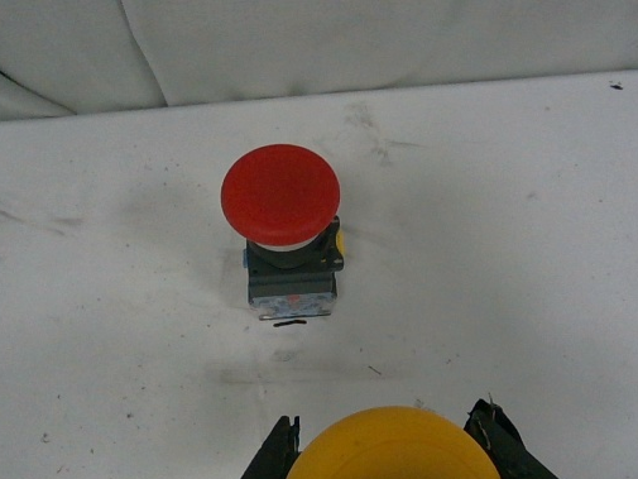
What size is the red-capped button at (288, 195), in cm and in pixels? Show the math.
True size ≈ 3.6 cm
Edges: (221, 195), (339, 195)
Size in the image = 339 − 221 = 118 px
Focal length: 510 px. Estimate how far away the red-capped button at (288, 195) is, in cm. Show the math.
Depth = focal length × true size / size in the image = 510 × 3.6 / 118 = 15.6 cm
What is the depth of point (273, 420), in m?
0.204
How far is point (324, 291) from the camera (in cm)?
19.3
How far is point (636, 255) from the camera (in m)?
0.232
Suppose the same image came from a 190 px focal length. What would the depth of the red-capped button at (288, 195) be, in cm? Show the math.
Depth = focal length × true size / size in the image = 190 × 3.6 / 118 = 5.8 cm
